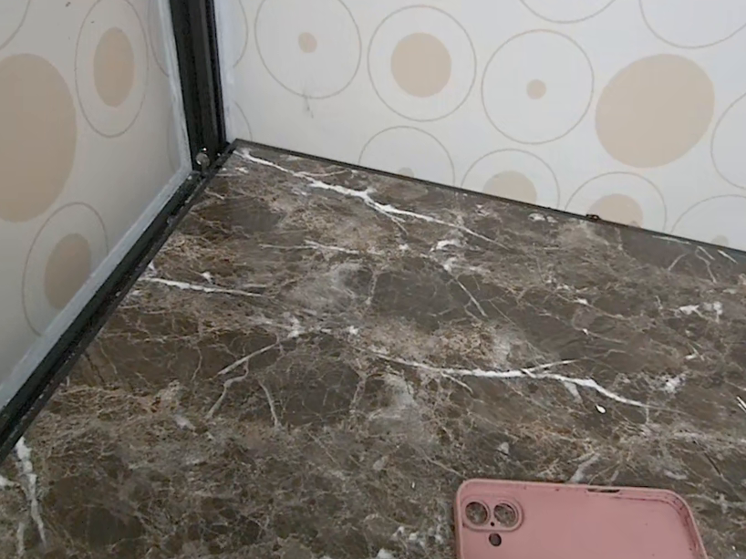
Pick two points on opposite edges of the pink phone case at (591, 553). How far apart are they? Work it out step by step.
Actual size: about 15.3 cm
Opposite edges: (455, 551), (707, 555)
Apparent size = sqrt((707 - 455)^2 + (555 - 551)^2) = 252 px
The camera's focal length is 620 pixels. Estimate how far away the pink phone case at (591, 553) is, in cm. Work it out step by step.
Depth = focal length * actual size / apparent size = 620 * 15.3 / 252 = 37.6 cm
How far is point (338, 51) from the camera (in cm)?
58.8
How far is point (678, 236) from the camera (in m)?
0.645
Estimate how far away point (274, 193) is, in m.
0.569
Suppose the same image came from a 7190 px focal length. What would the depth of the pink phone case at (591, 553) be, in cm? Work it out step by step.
Depth = focal length * actual size / apparent size = 7190 * 15.3 / 252 = 436.5 cm
